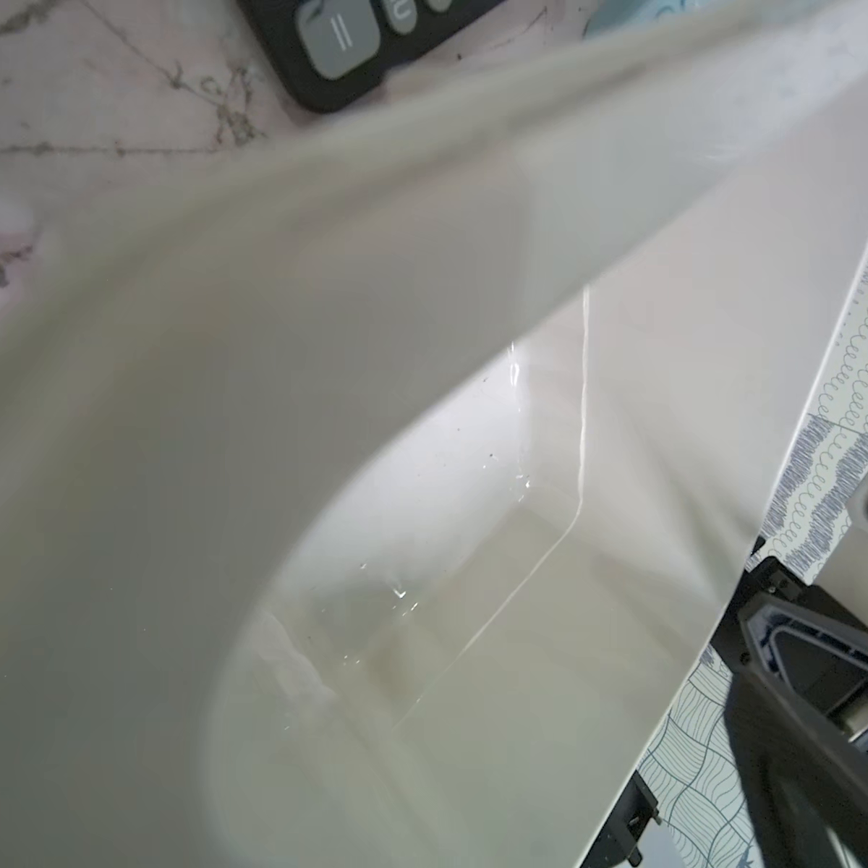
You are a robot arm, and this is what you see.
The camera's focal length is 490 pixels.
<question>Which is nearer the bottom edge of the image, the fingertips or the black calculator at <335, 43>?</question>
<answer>the fingertips</answer>
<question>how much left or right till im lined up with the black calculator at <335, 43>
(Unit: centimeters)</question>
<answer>left by 5.0 centimeters</answer>
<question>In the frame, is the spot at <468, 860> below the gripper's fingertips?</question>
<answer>yes</answer>
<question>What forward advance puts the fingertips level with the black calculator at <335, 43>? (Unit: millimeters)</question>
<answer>about 121 millimeters</answer>
